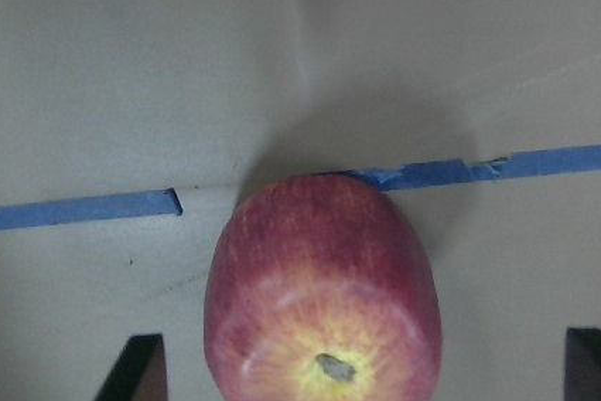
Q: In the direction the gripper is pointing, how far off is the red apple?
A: ~1.4 cm
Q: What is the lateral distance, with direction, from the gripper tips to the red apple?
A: left 0.9 cm
